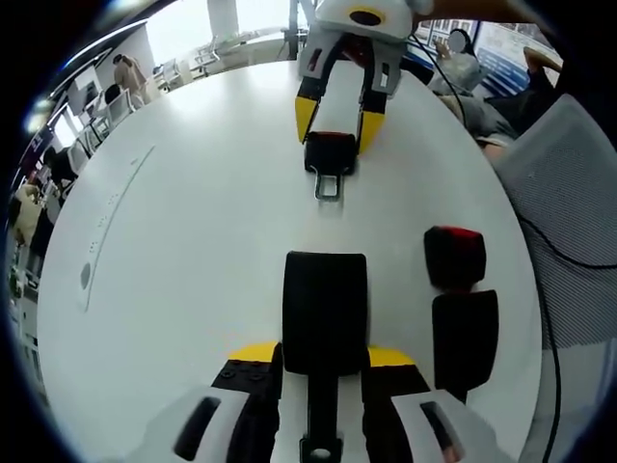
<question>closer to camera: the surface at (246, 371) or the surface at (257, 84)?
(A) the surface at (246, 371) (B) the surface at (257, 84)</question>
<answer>A</answer>
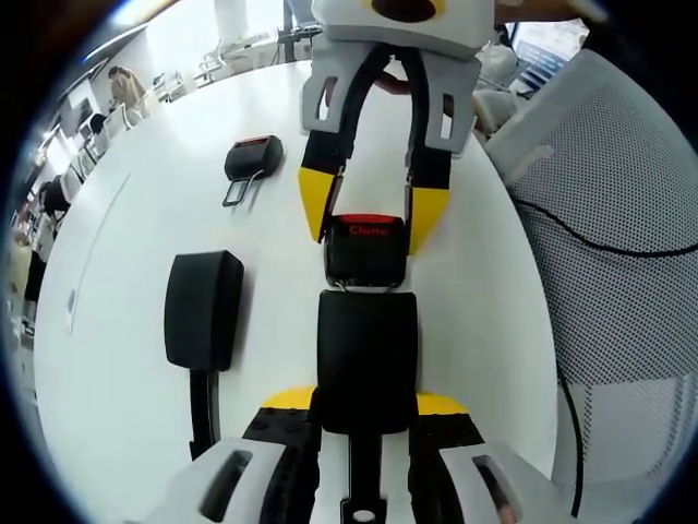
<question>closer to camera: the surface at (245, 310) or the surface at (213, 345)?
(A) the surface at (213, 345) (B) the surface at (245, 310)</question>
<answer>A</answer>
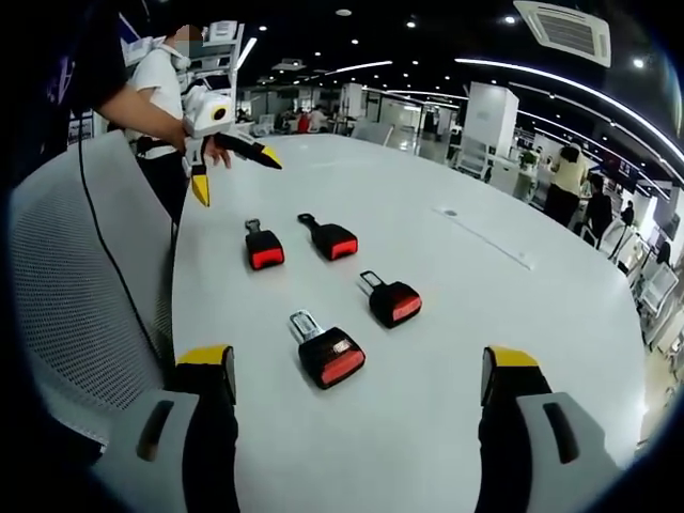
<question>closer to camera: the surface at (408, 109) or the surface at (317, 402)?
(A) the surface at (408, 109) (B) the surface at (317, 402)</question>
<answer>B</answer>
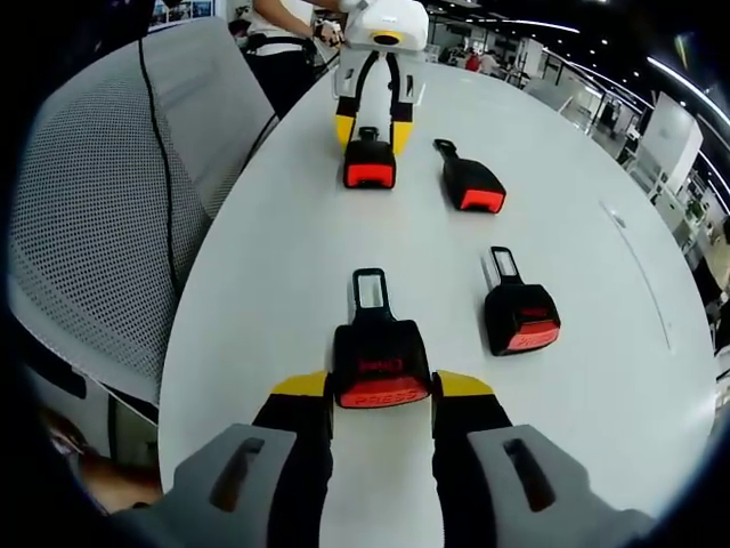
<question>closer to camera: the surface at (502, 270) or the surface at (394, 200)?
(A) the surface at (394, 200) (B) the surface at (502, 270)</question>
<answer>B</answer>
